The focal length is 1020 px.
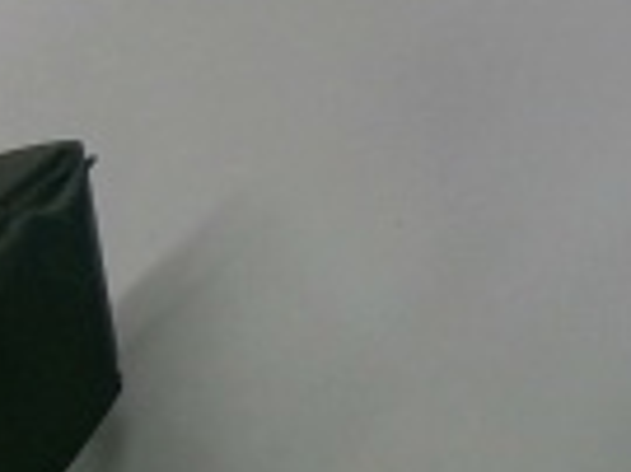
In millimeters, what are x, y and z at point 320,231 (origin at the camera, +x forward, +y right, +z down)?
(108, 1, -1)

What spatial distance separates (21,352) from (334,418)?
3.3 cm

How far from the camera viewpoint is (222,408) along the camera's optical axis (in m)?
0.103

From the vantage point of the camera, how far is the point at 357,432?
10.0cm

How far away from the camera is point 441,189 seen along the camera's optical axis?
108 millimetres

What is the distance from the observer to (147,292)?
109mm

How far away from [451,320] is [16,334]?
4.2 centimetres

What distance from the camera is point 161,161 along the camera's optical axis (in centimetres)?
11.4

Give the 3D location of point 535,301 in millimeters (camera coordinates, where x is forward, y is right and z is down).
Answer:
(101, 22, 7)

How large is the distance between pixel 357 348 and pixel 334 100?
0.093 ft

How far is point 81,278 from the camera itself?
85mm

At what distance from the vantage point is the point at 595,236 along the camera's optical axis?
0.338 ft

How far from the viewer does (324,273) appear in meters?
0.106

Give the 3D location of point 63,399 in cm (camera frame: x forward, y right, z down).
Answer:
(8.3, -1.8, 1.2)

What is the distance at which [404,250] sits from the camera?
106mm

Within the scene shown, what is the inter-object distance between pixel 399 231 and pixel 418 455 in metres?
0.023
